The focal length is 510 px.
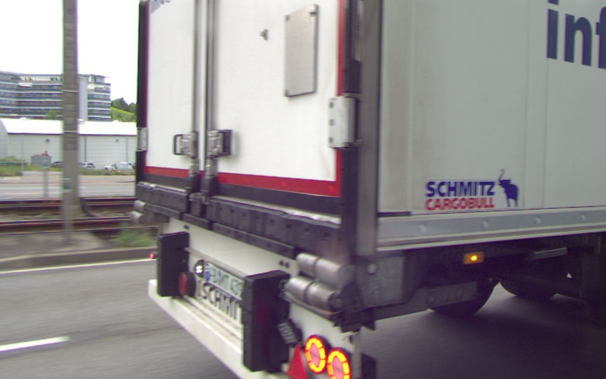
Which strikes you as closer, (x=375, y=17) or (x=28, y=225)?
(x=375, y=17)

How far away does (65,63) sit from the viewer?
3.19ft

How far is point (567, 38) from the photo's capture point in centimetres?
212

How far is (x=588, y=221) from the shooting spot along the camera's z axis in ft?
7.36

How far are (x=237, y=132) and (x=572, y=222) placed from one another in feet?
5.24

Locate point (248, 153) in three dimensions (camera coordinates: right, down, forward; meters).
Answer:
(-0.14, -0.09, 1.27)

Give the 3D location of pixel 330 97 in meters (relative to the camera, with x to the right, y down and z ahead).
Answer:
(0.08, -0.26, 1.51)

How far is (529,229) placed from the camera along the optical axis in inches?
78.6

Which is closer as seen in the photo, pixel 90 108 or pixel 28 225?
pixel 90 108

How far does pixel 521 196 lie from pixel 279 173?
1101 millimetres

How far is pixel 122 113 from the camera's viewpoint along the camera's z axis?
1.05 metres

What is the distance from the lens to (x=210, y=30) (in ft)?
4.25

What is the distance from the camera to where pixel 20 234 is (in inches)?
315

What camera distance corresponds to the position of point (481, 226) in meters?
1.84

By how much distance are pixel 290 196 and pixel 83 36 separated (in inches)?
24.7

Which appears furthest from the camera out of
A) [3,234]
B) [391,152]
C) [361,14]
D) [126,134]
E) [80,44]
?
[3,234]

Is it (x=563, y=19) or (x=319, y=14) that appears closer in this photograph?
(x=319, y=14)

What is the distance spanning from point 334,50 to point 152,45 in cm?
50

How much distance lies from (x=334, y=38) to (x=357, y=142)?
324mm

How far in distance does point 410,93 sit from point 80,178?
1056mm

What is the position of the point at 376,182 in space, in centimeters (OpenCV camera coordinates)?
(23, -2, 161)

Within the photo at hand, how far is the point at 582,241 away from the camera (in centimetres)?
233

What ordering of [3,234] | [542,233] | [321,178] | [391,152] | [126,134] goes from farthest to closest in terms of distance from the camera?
[3,234], [542,233], [391,152], [321,178], [126,134]
